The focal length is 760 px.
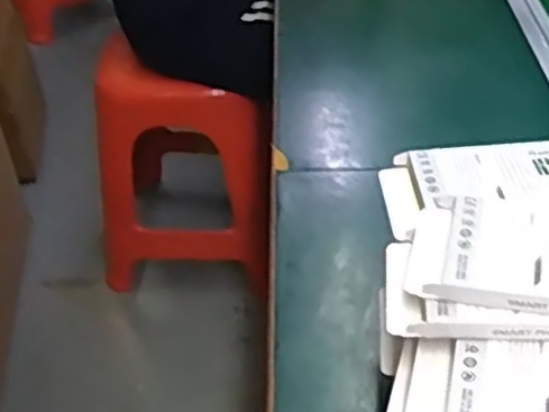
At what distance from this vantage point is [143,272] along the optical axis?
154.5 cm

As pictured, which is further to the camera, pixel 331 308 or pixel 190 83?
pixel 190 83

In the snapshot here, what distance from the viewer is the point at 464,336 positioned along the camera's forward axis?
1.285 feet

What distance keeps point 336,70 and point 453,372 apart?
28.28 inches

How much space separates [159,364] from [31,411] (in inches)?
15.72

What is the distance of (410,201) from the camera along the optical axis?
1.549 feet

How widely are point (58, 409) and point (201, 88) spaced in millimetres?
580

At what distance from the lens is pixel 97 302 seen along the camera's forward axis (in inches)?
62.43

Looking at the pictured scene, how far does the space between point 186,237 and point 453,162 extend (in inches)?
41.52

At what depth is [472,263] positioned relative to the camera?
0.397m

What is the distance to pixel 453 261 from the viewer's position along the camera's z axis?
40.2 cm

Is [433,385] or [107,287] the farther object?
[107,287]

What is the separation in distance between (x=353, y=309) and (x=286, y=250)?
0.080 m

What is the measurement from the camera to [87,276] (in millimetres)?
1583

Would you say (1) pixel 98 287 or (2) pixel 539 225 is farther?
(1) pixel 98 287

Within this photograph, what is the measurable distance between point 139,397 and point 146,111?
493 mm

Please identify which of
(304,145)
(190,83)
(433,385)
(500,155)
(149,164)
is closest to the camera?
(433,385)

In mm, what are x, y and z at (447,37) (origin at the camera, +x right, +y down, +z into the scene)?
(233, -227, 1013)

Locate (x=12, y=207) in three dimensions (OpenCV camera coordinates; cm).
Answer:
(-42.5, 0.3, 128.6)

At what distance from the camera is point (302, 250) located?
620 millimetres

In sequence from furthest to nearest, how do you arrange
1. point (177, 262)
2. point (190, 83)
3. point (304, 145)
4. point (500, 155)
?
point (177, 262)
point (190, 83)
point (304, 145)
point (500, 155)

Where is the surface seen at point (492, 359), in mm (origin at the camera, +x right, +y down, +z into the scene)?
(114, 80, 383)

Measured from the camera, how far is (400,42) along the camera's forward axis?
40.49 inches
